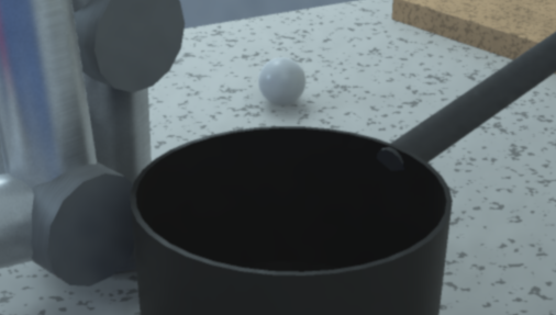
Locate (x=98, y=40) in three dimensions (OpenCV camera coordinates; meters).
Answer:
(-0.100, -0.066, 0.628)

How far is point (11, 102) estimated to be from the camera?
0.598m

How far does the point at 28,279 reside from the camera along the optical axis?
27.42 inches

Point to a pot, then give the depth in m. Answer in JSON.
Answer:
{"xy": [306, 222], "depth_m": 0.699}

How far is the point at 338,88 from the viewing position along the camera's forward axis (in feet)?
3.224

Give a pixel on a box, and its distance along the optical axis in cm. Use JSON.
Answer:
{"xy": [540, 9], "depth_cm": 110.2}

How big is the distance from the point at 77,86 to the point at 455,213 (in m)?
0.296

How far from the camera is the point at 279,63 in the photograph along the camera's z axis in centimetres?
92.9

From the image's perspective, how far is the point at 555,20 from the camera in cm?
107.3

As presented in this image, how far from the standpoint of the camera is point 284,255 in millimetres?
710

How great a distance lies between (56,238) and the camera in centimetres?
60.1

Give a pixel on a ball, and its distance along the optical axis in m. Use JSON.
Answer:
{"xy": [281, 81], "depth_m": 0.923}

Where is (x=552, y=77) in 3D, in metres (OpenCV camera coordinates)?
(0.242, -0.071, 1.009)

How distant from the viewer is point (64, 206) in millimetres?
598
